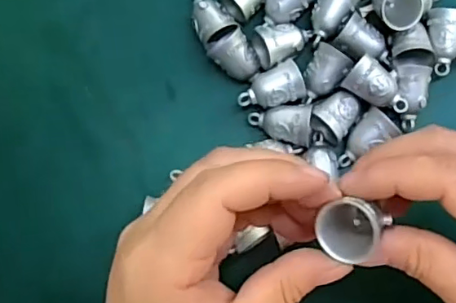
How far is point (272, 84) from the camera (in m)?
0.306
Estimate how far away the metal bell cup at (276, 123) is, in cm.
31.3
